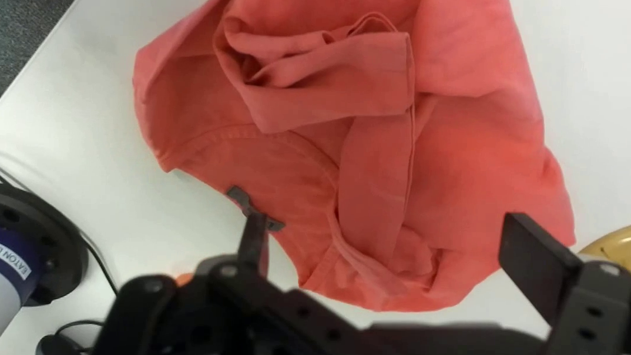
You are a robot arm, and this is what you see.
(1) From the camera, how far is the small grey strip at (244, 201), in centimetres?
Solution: It's roughly 39 cm from the lens.
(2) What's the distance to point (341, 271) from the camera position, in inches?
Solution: About 17 in from the camera.
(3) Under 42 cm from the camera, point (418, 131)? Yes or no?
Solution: yes
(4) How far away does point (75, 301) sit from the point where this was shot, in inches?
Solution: 19 in, roughly.
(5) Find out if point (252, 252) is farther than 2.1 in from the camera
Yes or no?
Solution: yes
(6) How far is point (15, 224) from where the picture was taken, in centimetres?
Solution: Close to 40 cm.
